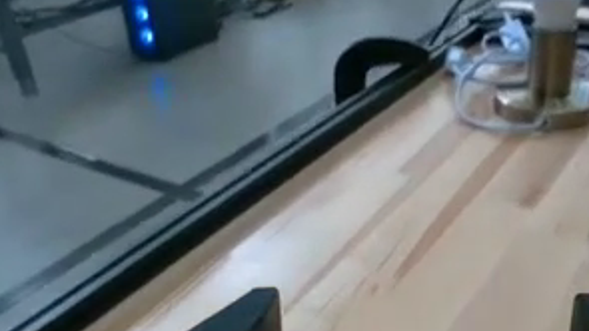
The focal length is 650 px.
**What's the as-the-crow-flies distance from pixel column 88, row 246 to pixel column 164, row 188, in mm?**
338 millimeters

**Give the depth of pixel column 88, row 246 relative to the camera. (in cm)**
189 centimeters

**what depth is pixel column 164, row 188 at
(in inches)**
84 inches

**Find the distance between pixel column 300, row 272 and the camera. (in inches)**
16 inches

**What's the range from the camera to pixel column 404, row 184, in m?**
0.49 meters

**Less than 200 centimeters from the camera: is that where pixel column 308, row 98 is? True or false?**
False

